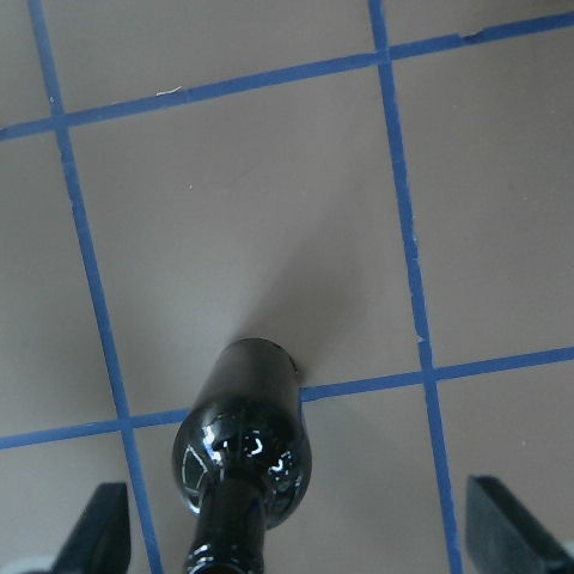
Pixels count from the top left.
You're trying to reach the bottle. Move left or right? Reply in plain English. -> That's left.
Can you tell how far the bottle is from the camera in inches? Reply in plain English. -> Looks like 9.7 in.
